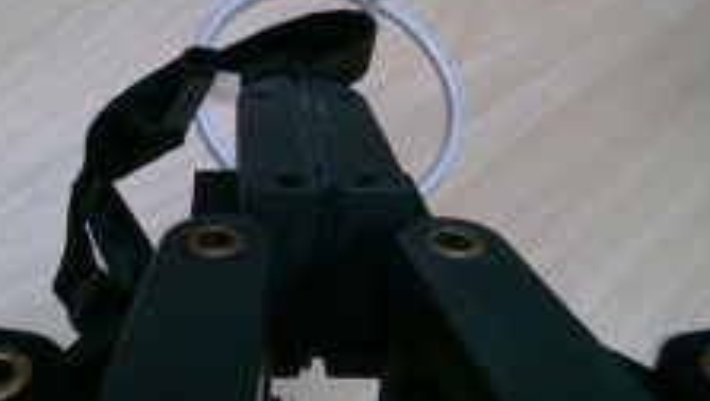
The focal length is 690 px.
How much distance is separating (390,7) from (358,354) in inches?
12.13

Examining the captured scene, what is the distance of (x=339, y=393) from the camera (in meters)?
0.291

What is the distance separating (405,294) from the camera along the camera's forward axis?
7.9cm

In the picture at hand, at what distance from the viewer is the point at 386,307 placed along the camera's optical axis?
0.088 metres

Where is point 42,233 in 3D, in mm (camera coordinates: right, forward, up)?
(-130, 275, -15)

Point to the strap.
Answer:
(288, 52)

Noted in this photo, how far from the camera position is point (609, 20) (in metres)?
0.427

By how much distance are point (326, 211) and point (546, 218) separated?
0.282 meters

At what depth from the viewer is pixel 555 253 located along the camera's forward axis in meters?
0.350

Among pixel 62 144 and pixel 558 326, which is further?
pixel 62 144

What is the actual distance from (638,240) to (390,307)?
0.311m

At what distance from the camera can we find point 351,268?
0.294ft

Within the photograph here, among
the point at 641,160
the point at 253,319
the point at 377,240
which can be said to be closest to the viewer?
the point at 253,319

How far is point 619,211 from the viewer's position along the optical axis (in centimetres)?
37.1

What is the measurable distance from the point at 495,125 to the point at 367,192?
0.956 ft

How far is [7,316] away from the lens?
259mm

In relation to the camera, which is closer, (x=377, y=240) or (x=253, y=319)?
(x=253, y=319)

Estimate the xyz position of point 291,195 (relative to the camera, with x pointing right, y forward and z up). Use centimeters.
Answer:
(-0.8, 8.7, 0.1)
